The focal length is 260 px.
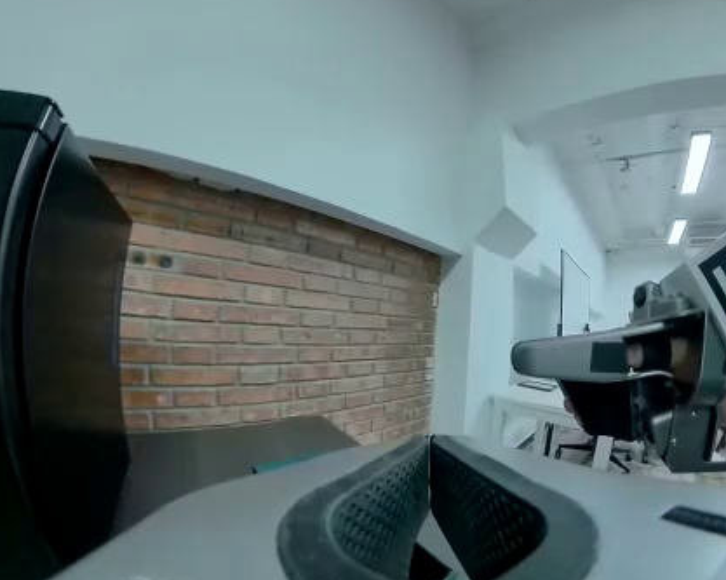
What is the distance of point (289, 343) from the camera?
32.86 inches

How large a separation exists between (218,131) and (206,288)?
40.6 cm

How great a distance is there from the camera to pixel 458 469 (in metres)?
0.08

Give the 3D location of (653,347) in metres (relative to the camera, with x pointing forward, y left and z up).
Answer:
(0.095, -0.171, -0.033)

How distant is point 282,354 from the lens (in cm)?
82.0

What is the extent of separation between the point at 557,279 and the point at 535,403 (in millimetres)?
1606

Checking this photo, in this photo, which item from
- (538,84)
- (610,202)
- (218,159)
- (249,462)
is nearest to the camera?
(249,462)

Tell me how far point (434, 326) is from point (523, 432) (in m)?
1.57

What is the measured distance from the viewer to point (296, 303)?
85.9 cm

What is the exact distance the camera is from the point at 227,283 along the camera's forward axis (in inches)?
29.35

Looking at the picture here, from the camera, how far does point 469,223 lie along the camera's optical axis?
3.664 ft

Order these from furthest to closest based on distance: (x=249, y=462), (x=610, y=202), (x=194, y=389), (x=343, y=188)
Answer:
(x=610, y=202) → (x=343, y=188) → (x=194, y=389) → (x=249, y=462)

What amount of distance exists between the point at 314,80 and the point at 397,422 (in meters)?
1.31

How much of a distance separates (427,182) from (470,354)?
2.530 ft

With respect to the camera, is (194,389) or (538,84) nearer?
(194,389)

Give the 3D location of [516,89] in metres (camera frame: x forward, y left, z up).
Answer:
(1.099, -0.769, 1.135)

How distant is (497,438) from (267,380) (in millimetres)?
1073

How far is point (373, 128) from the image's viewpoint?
2.916 ft

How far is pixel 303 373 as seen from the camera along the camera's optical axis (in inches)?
33.53

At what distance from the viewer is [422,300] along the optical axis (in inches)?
46.16

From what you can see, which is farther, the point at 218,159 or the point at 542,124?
the point at 542,124

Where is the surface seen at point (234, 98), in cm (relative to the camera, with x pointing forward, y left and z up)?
(62.5, 36.7, 50.9)

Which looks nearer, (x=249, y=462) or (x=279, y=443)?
(x=249, y=462)
